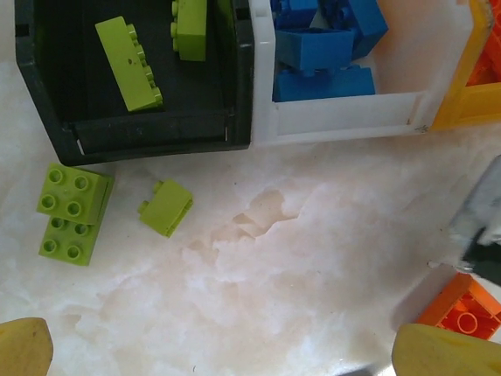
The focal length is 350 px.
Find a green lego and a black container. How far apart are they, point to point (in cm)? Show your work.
Green lego: pixel (170, 205), depth ≈ 21.2 cm
Black container: pixel (205, 115), depth ≈ 20.6 cm
Offset in the image plane ≈ 5.7 cm
Depth offset = 21.2 - 20.6 = 0.6 cm
Distance = √(offset in the image plane² + depth offset²) = √(5.7² + 0.6²) = 5.7 cm
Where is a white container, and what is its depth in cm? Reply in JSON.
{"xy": [413, 63], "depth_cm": 22.2}
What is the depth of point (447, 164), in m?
0.26
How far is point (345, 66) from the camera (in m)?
0.21
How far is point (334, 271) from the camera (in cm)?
24.3
